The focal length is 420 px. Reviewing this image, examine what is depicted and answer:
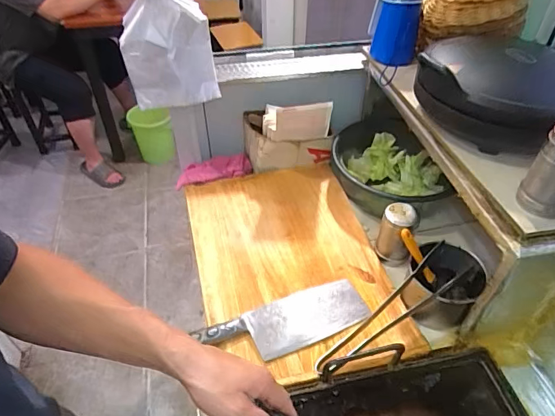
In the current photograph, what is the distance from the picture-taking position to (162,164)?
1.908 metres

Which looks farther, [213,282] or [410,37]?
[410,37]

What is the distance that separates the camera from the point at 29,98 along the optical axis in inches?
78.85

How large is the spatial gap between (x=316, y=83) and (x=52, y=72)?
130.8 cm

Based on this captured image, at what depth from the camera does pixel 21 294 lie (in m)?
0.386

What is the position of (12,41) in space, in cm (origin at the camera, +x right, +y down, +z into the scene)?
(-98.6, -61.7, 158.9)

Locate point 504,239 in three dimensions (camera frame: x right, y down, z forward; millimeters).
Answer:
(284, 41, 536)

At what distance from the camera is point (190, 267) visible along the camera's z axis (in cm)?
158.9

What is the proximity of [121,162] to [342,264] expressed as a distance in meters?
1.497

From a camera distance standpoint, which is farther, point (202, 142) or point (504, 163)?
point (202, 142)

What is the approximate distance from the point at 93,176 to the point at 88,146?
13.4cm

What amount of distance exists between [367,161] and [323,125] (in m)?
0.170

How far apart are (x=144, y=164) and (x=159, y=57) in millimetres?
1290

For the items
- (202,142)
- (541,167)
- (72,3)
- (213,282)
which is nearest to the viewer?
(541,167)

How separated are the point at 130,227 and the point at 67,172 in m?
0.476

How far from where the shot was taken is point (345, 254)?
751 mm

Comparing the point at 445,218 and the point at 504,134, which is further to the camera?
the point at 445,218

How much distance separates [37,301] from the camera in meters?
0.389

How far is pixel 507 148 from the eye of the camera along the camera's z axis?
0.610m

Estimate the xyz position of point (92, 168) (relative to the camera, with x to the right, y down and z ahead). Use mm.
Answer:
(-811, -170, 1852)

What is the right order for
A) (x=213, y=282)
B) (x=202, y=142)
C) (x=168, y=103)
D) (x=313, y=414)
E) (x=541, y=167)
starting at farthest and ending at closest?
1. (x=202, y=142)
2. (x=168, y=103)
3. (x=213, y=282)
4. (x=313, y=414)
5. (x=541, y=167)

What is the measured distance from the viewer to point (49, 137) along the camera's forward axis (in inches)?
82.09

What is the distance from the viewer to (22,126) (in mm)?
2133
